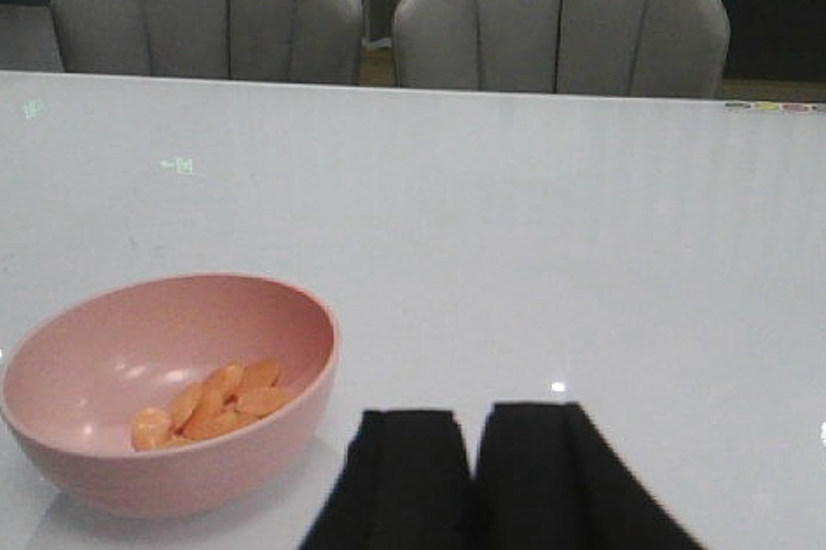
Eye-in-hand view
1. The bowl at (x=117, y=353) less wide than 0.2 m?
yep
